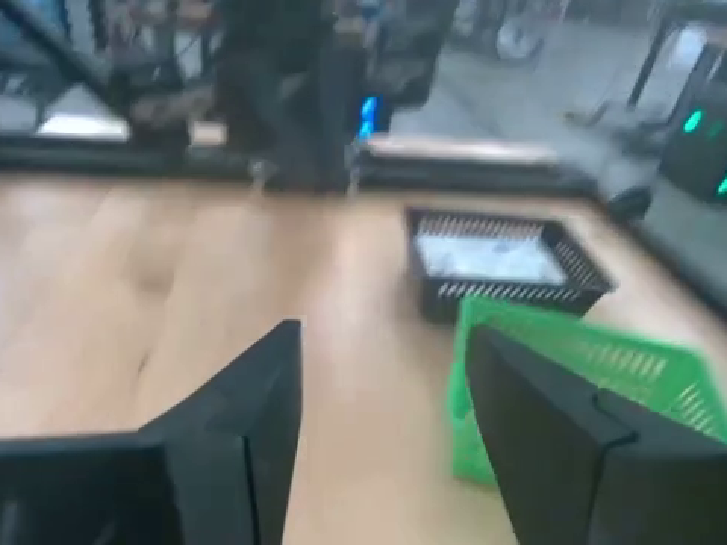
> Would the centre of the photo get closer to the green bin at (647, 370) if the green bin at (647, 370) were nudged slightly leftward?
yes
> If one arm comes in from the left edge of the photo and another from the right, which arm is nearer to the green bin at (647, 370), right or left?
right
